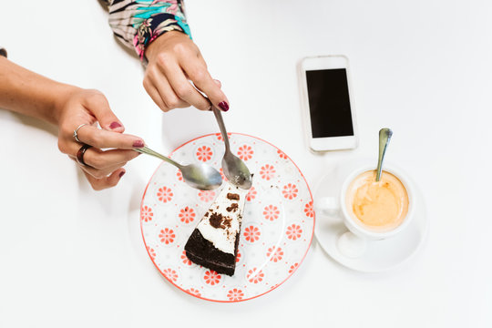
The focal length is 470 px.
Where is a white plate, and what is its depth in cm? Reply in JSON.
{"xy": [261, 222], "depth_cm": 59.4}
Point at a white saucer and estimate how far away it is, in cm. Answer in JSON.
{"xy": [375, 248], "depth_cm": 58.6}
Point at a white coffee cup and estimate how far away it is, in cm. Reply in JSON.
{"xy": [352, 223], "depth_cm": 53.4}
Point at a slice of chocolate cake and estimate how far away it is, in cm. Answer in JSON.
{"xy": [219, 232], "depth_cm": 57.7}
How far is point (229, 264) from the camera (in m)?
0.567
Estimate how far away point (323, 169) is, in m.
0.616
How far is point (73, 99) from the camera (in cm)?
53.8
